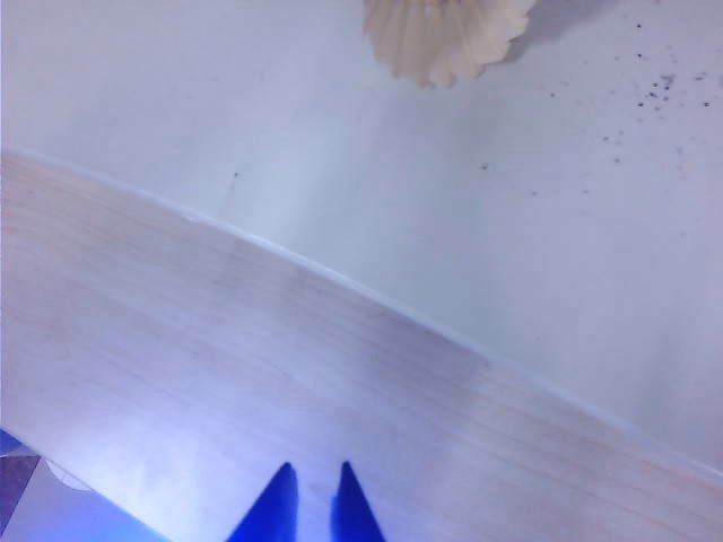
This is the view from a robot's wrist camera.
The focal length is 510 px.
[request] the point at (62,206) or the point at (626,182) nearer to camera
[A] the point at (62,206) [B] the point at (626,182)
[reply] [B] the point at (626,182)
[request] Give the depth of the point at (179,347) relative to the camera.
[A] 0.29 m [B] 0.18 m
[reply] [A] 0.29 m
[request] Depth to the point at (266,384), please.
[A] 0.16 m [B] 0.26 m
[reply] [B] 0.26 m
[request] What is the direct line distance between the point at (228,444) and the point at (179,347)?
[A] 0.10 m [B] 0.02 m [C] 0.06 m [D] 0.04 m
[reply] [C] 0.06 m
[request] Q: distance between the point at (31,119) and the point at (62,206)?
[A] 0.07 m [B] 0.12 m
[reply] [A] 0.07 m
